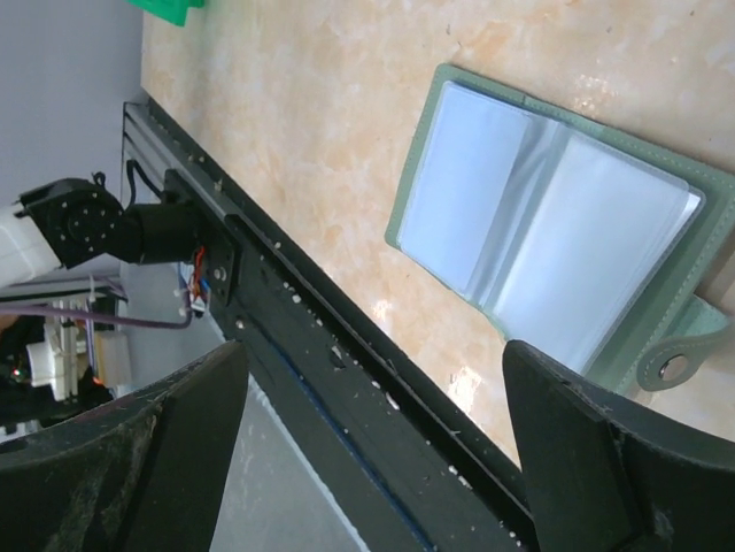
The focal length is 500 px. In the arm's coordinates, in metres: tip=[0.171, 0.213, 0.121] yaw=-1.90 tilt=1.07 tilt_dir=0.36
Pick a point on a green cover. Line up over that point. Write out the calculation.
Green cover: pixel (673, 327)
Where the gripper would land: (553, 310)
Gap right in the image ≈ 0.048 m
Gap up in the image ≈ 0.002 m
Image right, in the arm's axes = (cos(yaw), sin(yaw)) = (cos(-1.90), sin(-1.90)) = (-0.323, -0.946)
Image up, in the arm's axes = (-sin(yaw), cos(yaw)) = (0.946, -0.323)
Move = gap right × image right + gap up × image up = 0.048 × (-0.323, -0.946) + 0.002 × (0.946, -0.323) = (-0.014, -0.046) m
Goal = tip + move = (0.171, 0.213) + (-0.014, -0.046) = (0.157, 0.167) m
Length of the move = √((-0.014)² + (-0.046)²) = 0.048 m
Lined up to begin with (within 0.02 m)? 0.048 ≥ 0.02, so no
